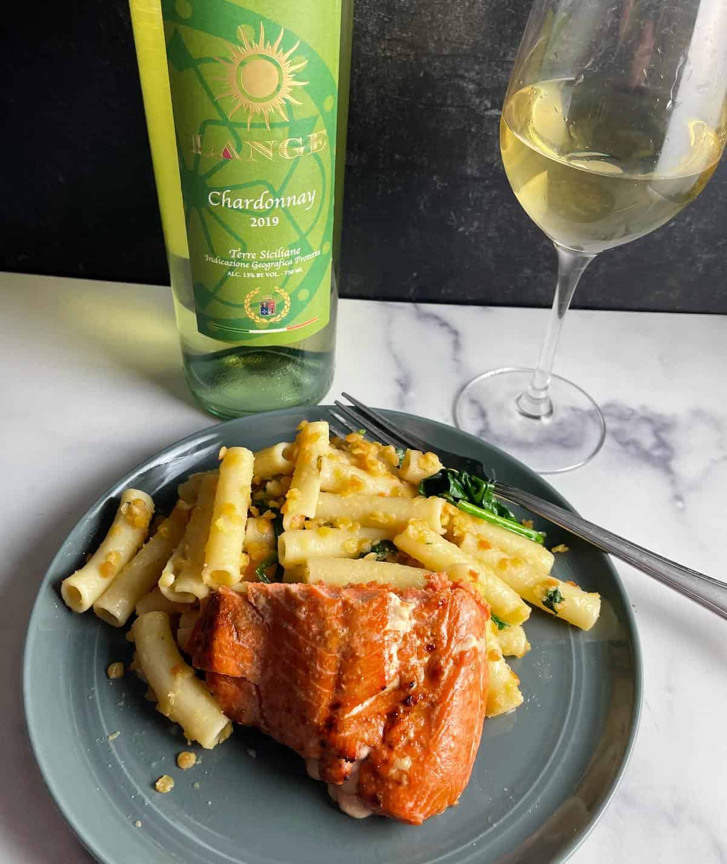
Input: Ignore everything else; how wide is the tubular pasta piece at (229, 519)? In meters, please.
Output: ~0.013m
Input: What's the depth to the tubular pasta piece at (229, 519)? In meters, please.
Output: ~0.483m
Input: Whats the length of the salmon fillet
In meters, please.
Output: ~0.104m
Input: How far should the jaws open to grab the salmon fillet? In meters, please.
Output: ~0.069m
Input: What is the true length of the wine glass base, not its size in pixels? In meters, please.
Output: ~0.072m
Input: I'm curious how long the tubular pasta piece at (229, 519) is. In meters, please.
Output: ~0.054m
Input: How far away does the salmon fillet sit from the point where this was shot? In meters, please.
Output: ~0.436m
